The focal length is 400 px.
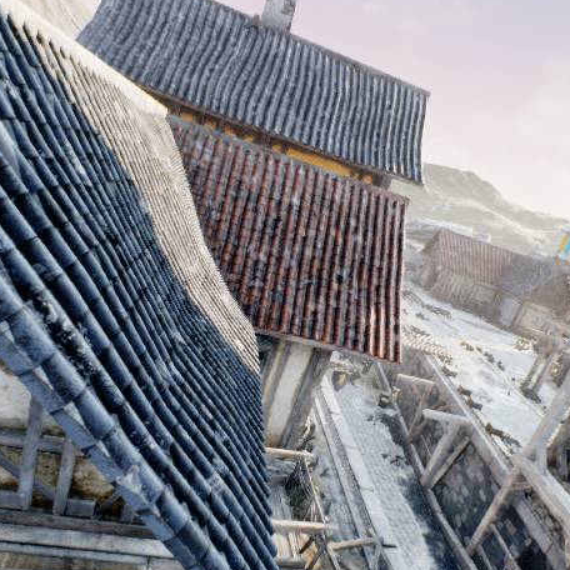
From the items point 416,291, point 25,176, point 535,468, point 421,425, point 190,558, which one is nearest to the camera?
point 190,558

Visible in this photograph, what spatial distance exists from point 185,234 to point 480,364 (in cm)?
2022

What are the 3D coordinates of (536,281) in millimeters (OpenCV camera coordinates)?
(20099, -198, 31538)

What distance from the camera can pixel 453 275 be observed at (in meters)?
35.7

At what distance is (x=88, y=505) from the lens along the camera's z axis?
2.56 metres

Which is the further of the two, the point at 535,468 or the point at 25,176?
the point at 535,468

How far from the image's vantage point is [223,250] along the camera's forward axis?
7.61 m

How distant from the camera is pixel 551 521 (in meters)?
9.35

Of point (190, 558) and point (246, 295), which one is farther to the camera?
point (246, 295)

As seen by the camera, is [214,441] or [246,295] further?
[246,295]

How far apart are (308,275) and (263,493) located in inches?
203

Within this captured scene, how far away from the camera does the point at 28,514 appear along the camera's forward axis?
8.28ft

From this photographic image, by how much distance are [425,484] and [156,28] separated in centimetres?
1716

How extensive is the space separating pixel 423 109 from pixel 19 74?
44.7 ft

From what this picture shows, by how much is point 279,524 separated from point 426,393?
12.0 m

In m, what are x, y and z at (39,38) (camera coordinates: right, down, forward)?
(-1.69, -1.70, 2.89)

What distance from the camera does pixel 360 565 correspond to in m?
6.98

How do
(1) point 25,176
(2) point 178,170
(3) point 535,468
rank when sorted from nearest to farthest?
(1) point 25,176, (2) point 178,170, (3) point 535,468

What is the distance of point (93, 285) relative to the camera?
2.05 meters

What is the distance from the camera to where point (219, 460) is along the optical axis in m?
2.60

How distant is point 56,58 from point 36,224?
195 centimetres

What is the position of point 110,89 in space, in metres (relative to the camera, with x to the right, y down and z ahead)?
(-1.84, -2.06, 4.39)

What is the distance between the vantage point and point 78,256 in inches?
83.4
